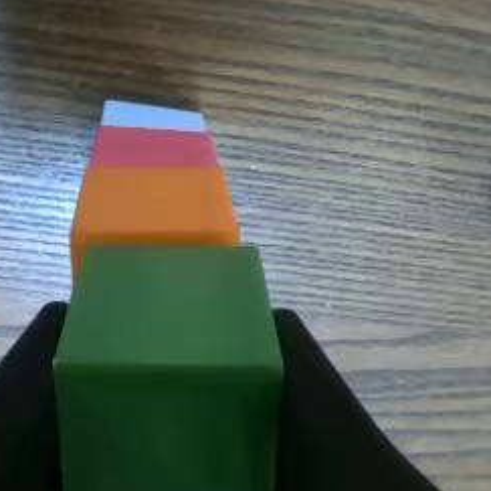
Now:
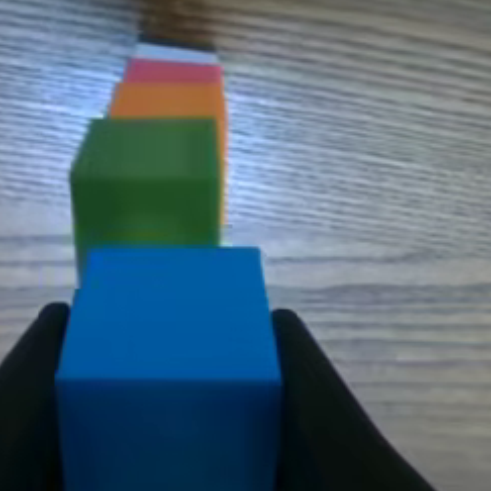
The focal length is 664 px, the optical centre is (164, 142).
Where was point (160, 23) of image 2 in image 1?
[135, 76]
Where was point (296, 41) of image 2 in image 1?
[295, 96]
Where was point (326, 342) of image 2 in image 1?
hidden
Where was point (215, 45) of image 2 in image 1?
[200, 102]
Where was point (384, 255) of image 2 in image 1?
[396, 337]
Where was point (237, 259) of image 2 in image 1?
on the gripper
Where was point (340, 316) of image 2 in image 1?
hidden
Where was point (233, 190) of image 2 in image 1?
hidden
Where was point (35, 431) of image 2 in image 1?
on the gripper
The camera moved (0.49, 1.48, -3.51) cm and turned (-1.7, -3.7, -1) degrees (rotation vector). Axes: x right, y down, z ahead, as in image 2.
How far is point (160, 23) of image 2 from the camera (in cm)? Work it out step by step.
In image 1: (135, 76)
Lens distortion: small
With the camera's turn undone = (135, 76) rotated by (1.7, 3.7, 1) degrees = (179, 56)
Shift in y = 56 - 23 = 33 px
Pixels from centre = 56 - 142 = -86 px
Depth = (focal length * move down - pixels from centre * move ahead) / shift = (664 * 1.48 - (-86) * (-3.51)) / 33 = (982.72 - 301.86) / 33 = 680.86 / 33 = 20.6 cm
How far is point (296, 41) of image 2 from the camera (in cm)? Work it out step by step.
In image 1: (295, 96)
Lens distortion: small
With the camera's turn undone = (295, 96) rotated by (1.7, 3.7, 1) degrees = (342, 78)
Shift in x = 342 - 296 = 46 px
Pixels from centre = 342 - 164 = 178 px
Depth = (focal length * move right - pixels from centre * move ahead) / shift = (664 * 0.49 - 178 * (-3.51)) / 46 = (325.36 - (-624.78)) / 46 = 950.14 / 46 = 20.7 cm
